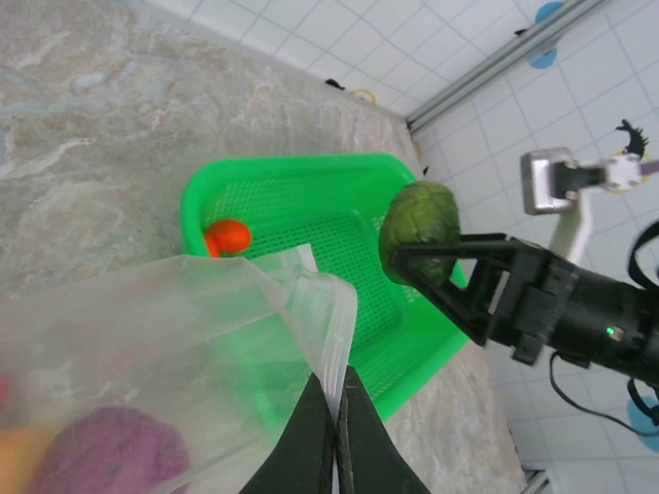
### What's the 3D distance point (381,472) to point (347,175)? Reply in plain English.
It's about 44.8 cm.

### Quick one: depth of point (511,401)? Reply in plain English.
Roughly 75.1 cm.

### What depth would a depth sensor at the camera report for point (164,128)? Reply in plain English.
It's roughly 43.5 cm from the lens.

